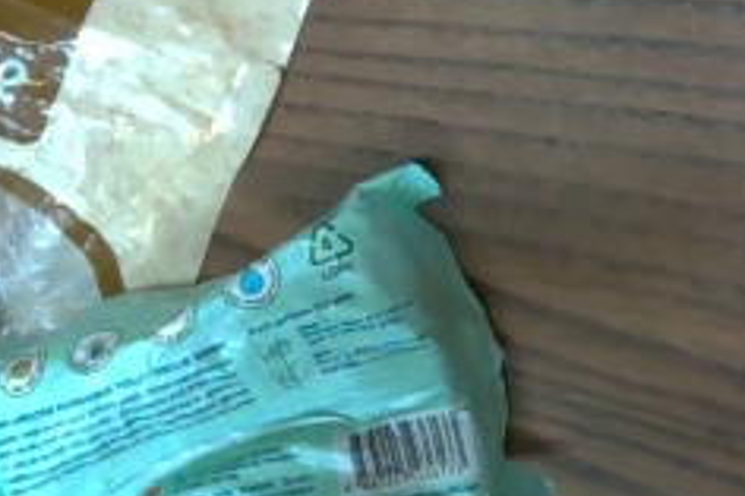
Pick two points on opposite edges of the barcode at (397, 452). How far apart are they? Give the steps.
Actual span: about 2.5 cm
Edges: (353, 461), (471, 440)
Span in pixels = sqrt((471 - 353)^2 + (461 - 440)^2) = 120 px
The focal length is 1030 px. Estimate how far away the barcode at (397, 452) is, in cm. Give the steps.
Depth = focal length * actual span / span in pixels = 1030 * 2.5 / 120 = 21.5 cm
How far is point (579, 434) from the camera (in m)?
0.22
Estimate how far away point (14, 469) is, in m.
0.23
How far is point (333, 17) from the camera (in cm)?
22.7
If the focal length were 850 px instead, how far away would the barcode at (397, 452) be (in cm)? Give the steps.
Depth = focal length * actual span / span in pixels = 850 * 2.5 / 120 = 17.7 cm
